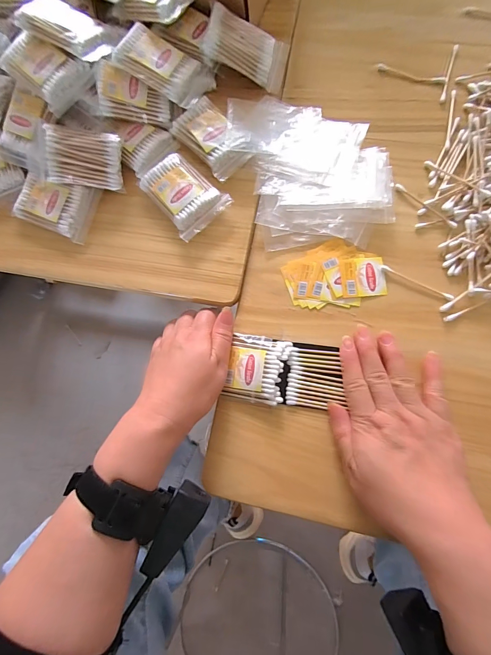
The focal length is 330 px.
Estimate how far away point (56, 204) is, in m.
0.358
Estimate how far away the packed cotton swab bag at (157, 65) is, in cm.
35.3
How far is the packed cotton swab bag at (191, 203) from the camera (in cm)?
35.3
